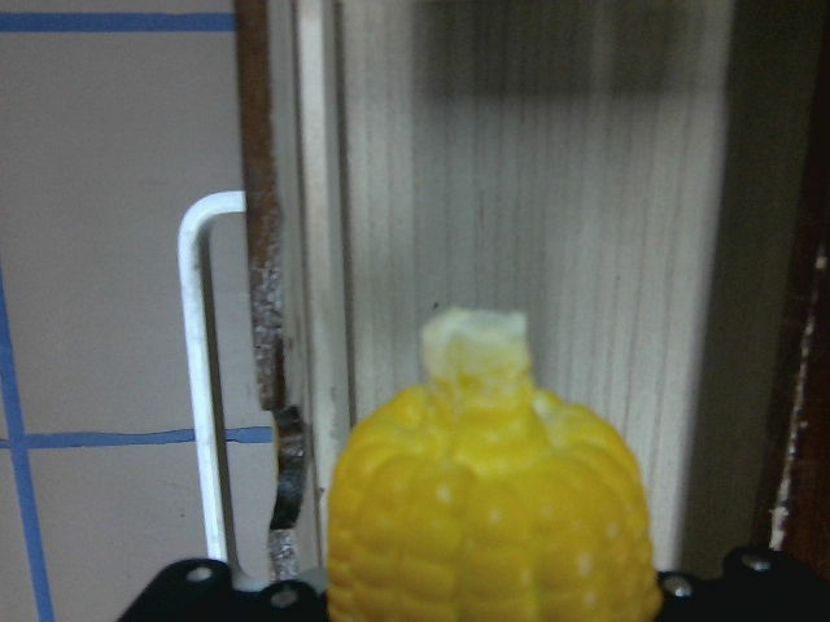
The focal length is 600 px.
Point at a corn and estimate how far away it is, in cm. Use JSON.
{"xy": [488, 502], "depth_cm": 10.2}
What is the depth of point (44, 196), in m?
0.34
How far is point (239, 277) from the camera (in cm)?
36.1
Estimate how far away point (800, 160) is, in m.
0.17
